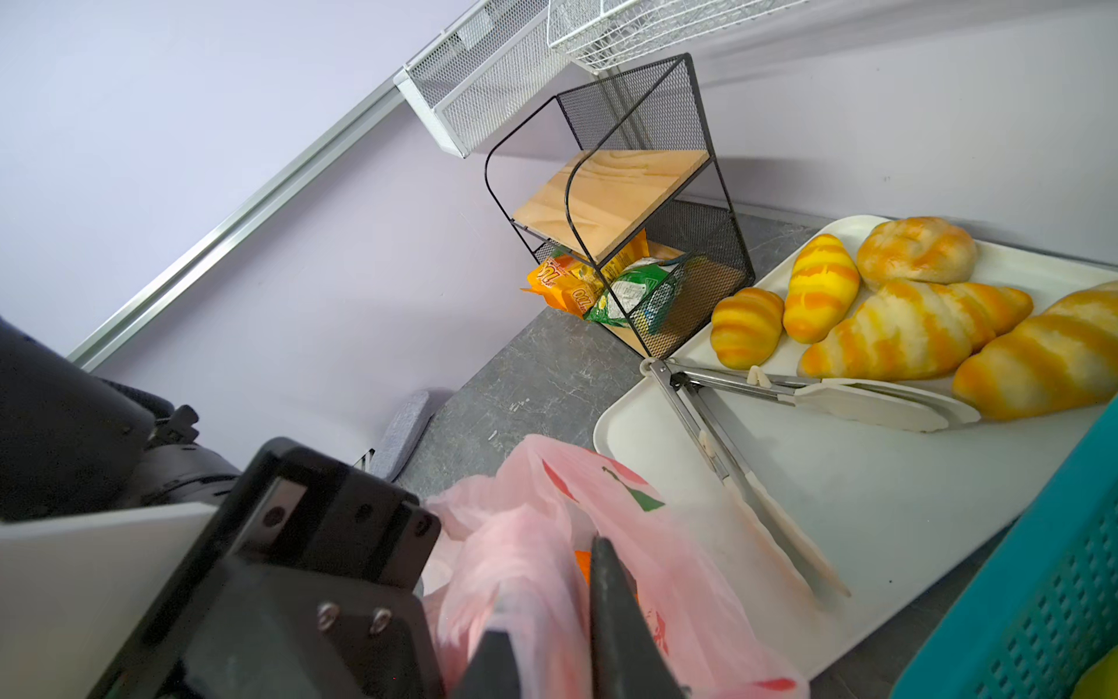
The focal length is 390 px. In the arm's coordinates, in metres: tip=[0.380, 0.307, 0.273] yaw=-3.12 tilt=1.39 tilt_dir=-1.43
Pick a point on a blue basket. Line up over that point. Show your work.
Blue basket: at (1030, 624)
Spot straight below the gripper: (560, 560)
Offset right in the picture: about 0.115 m
Offset up in the picture: about 0.011 m (measured parallel to the ground, though from here the point appears below the landing spot)
Picture right, in the arm's axes = (cos(yaw), sin(yaw)) = (cos(-3.12), sin(-3.12)) = (-1.000, -0.022)
Picture up, in the arm's axes = (-sin(yaw), cos(yaw)) = (0.022, -1.000)
Move = offset right * picture right + offset up * picture up = 0.115 * (-1.000, -0.022) + 0.011 * (0.022, -1.000) = (-0.115, -0.014) m
Goal = tip + move = (0.380, 0.307) + (-0.115, -0.014) = (0.265, 0.293) m
Length of the move = sqrt((-0.115)^2 + (-0.014)^2) = 0.116 m
Lined up before the move (within 0.02 m)? 0.116 >= 0.02, so no
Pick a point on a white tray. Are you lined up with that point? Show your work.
White tray: at (898, 501)
Spot straight below the gripper: (560, 560)
Offset right in the picture: about 0.115 m
Offset up in the picture: about 0.100 m
Picture right, in the arm's axes = (cos(yaw), sin(yaw)) = (cos(-3.12), sin(-3.12)) = (-1.000, -0.022)
Picture up, in the arm's axes = (-sin(yaw), cos(yaw)) = (0.022, -1.000)
Move = offset right * picture right + offset up * picture up = 0.115 * (-1.000, -0.022) + 0.100 * (0.022, -1.000) = (-0.113, -0.103) m
Goal = tip + move = (0.380, 0.307) + (-0.113, -0.103) = (0.267, 0.204) m
Length of the move = sqrt((-0.113)^2 + (-0.103)^2) = 0.153 m
Lined up (within 0.02 m)? 0.153 >= 0.02, so no
